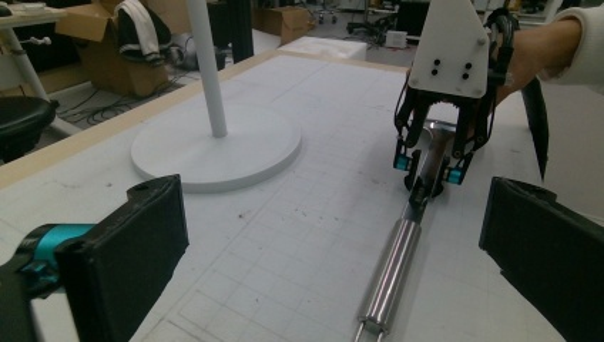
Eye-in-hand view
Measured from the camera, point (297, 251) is 25.6 cm away.
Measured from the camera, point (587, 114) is 200.3 cm away.
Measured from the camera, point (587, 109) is 207.2 cm away.
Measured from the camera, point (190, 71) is 246.7 cm away.
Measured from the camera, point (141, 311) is 6.8 cm away.
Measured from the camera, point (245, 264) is 24.5 cm away.
